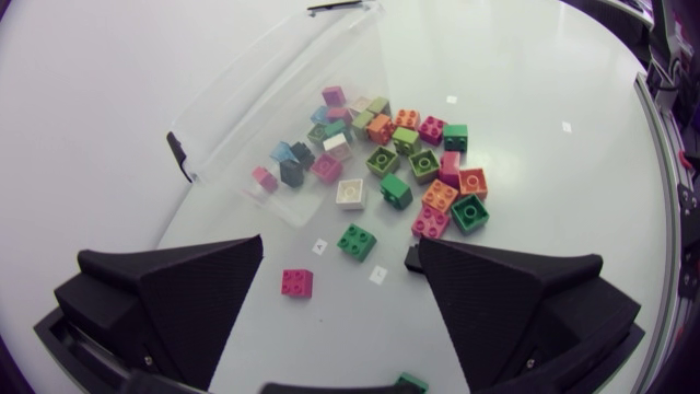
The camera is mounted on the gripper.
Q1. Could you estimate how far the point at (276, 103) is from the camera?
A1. Maybe 19.9 cm.

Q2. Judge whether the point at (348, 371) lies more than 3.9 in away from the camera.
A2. Yes.

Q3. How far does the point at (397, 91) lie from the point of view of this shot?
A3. Around 40.5 cm.

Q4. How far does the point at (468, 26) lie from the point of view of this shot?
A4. It's roughly 45.0 cm from the lens.

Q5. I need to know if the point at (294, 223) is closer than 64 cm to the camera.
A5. Yes.

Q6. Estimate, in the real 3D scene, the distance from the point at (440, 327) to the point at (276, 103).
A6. Best guess: 26.2 cm.

